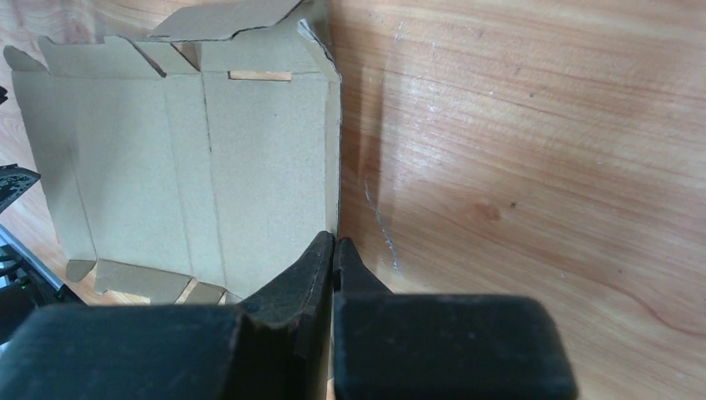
tcp to the cardboard near column 185, row 143 along the approach axis, how far
Measure in metres.
Answer:
Counting only the direction the gripper points, the cardboard near column 185, row 143 is ahead of the jaw tips by 0.06 metres.
Where is the cardboard near column 185, row 143 left-right relative to the gripper fingers, and how far in metres?
Answer:
The side offset from the fingertips to the cardboard near column 185, row 143 works out to 0.08 metres left.
